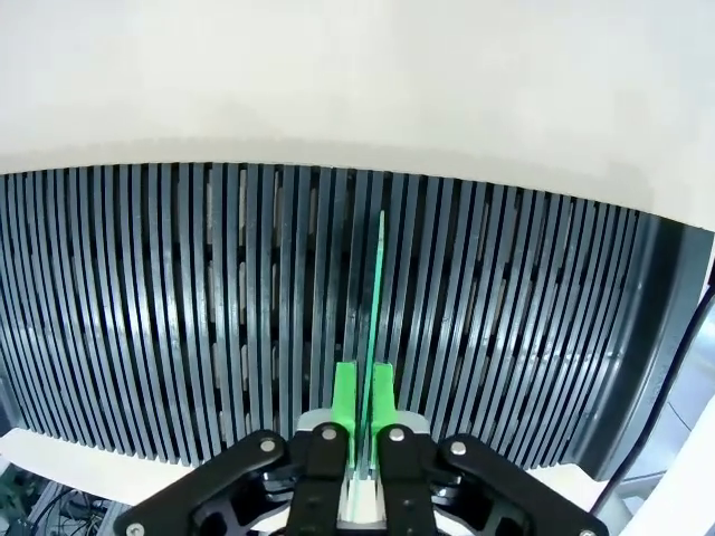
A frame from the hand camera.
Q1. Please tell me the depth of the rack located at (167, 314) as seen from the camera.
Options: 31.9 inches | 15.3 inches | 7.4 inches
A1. 7.4 inches

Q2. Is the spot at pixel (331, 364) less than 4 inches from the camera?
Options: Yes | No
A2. No

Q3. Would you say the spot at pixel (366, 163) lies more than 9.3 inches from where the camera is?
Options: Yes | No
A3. No

